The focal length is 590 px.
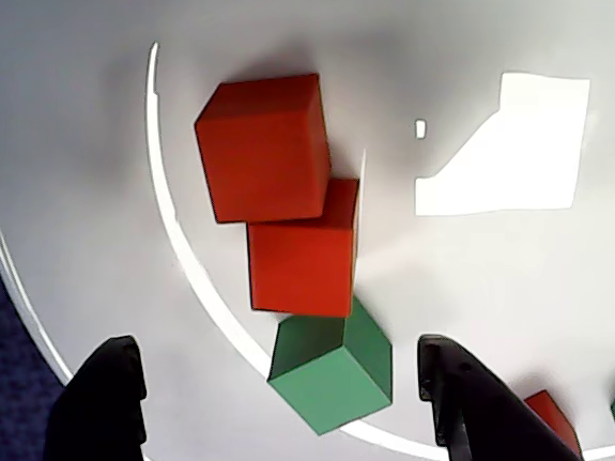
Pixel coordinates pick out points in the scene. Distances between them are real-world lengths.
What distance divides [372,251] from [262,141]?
0.048 meters

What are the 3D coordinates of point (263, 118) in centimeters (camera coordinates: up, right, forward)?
(1.9, -0.8, 9.9)

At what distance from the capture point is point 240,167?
0.104 m

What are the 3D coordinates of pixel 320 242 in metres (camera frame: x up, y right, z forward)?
(-0.002, 0.002, 0.110)

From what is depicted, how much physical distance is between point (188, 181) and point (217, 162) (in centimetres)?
2.8

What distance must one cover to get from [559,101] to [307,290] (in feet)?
0.223

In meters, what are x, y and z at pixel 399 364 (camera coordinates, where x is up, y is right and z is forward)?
(-0.036, 0.024, 0.152)

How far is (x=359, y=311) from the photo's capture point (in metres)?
0.138

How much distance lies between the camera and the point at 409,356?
150mm

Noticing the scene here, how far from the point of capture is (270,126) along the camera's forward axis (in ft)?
0.326

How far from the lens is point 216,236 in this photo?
136 mm

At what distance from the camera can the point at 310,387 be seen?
0.125 m

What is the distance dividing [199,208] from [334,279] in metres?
0.039

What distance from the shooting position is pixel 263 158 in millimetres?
102

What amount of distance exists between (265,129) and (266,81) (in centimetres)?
2.0

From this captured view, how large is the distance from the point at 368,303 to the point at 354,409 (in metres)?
0.028

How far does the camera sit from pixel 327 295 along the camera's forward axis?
11.4 cm

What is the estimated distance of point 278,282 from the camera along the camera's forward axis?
0.114 metres
